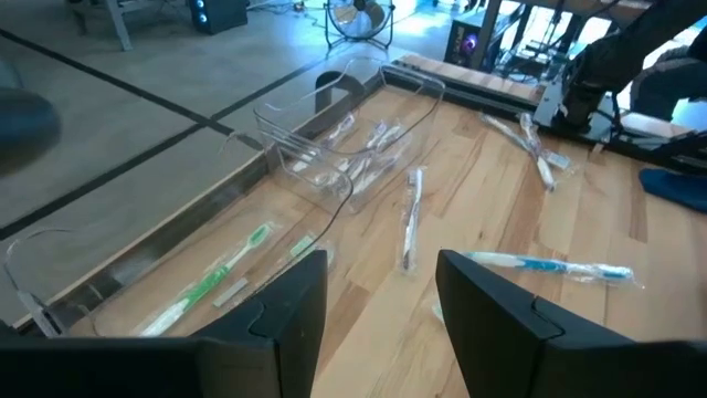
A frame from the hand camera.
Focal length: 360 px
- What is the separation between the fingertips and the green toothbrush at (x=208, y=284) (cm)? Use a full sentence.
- The distance from the fingertips to the green toothbrush at (x=208, y=284) is 31.5 cm.
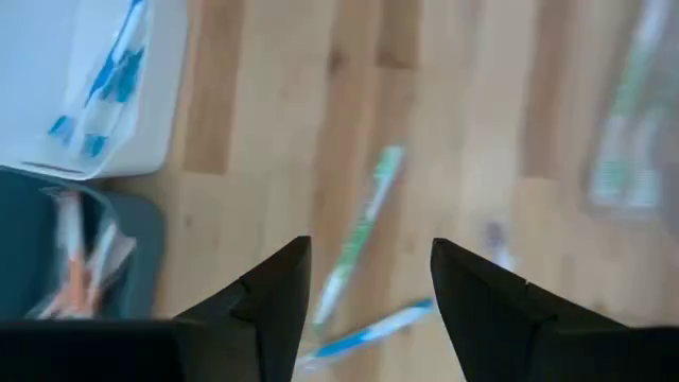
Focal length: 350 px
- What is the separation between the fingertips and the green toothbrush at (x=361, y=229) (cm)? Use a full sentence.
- The distance from the fingertips to the green toothbrush at (x=361, y=229) is 20.3 cm.
